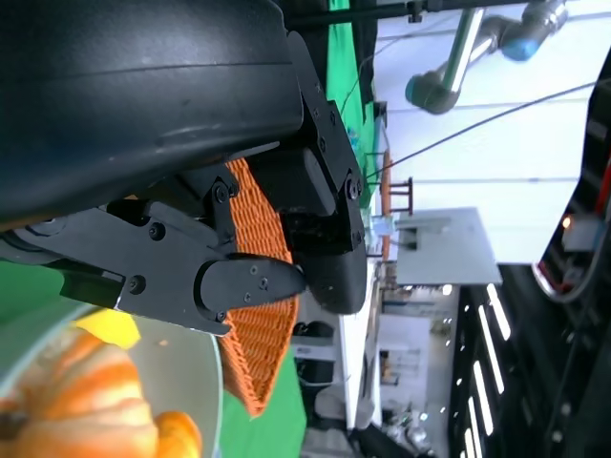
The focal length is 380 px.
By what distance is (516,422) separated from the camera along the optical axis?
5283 millimetres

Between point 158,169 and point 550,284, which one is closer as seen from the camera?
point 158,169

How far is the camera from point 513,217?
1.924 meters

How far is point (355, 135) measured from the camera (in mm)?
991

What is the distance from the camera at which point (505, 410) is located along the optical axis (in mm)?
5346

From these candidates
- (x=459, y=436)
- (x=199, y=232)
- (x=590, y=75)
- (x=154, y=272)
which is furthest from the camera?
(x=459, y=436)

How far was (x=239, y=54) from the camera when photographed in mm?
75

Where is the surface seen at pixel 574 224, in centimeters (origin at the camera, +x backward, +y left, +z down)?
(-375.3, -266.3, -4.9)

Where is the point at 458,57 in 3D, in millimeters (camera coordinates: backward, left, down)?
(-1195, -473, -554)

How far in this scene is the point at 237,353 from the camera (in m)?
0.343

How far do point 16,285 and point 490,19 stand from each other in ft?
5.211

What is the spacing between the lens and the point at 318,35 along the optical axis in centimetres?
75.7

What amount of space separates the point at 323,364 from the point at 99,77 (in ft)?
4.656

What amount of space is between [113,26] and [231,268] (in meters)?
0.071

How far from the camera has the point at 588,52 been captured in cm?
147.8

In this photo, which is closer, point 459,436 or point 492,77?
point 492,77

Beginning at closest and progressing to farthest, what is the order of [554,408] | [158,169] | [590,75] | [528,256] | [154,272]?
[158,169]
[154,272]
[590,75]
[528,256]
[554,408]

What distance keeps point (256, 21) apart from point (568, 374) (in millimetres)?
5499

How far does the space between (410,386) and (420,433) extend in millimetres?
4066

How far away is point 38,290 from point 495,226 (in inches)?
82.44

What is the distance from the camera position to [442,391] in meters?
5.658

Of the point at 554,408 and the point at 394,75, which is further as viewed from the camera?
the point at 554,408

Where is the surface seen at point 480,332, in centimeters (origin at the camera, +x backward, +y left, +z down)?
(-567.1, -257.4, 157.2)
